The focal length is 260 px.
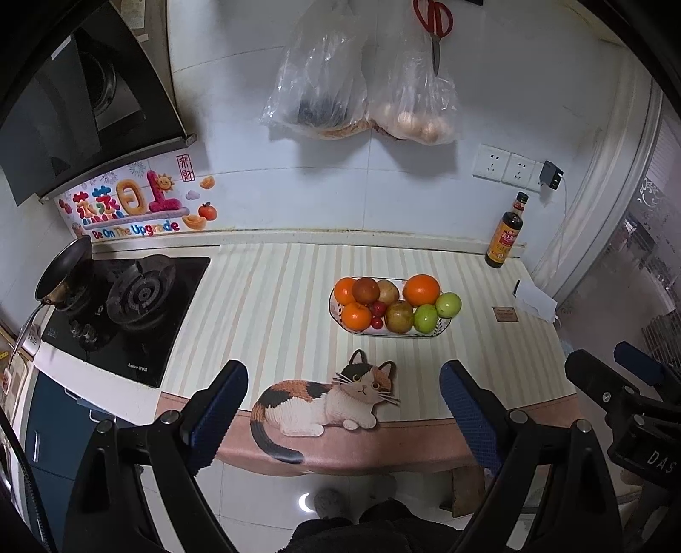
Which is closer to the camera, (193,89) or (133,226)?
(193,89)

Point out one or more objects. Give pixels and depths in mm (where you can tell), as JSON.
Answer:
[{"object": "fruit plate", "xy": [440, 327], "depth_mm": 529}, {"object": "cat sticker", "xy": [327, 402], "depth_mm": 447}, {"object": "striped mat", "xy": [264, 297], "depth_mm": 600}, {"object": "pan", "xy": [64, 272]}, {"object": "big orange", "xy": [421, 290], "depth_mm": 533}, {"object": "dark reddish fruit", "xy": [365, 290], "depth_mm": 505}]

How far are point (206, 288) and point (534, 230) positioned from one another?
98.4cm

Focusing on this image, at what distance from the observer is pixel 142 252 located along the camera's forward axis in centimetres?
70.5

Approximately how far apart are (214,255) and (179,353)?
0.318 meters

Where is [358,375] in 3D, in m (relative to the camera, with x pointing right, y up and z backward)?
(0.031, -0.168, -0.484)

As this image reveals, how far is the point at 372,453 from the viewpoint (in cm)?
38.5

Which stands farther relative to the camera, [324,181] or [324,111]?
[324,181]

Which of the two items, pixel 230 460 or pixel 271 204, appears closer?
pixel 230 460

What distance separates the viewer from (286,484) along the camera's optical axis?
0.889 m

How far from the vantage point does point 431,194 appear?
603 mm

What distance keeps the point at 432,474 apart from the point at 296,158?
1322 millimetres

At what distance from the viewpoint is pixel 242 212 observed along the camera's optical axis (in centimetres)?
65.9

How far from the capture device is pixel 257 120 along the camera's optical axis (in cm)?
46.0

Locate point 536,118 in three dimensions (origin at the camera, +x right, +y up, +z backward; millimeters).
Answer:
(463, 406, -390)

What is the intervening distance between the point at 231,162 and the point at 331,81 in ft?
1.093

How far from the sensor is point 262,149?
518mm

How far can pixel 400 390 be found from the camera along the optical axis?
46.3 cm
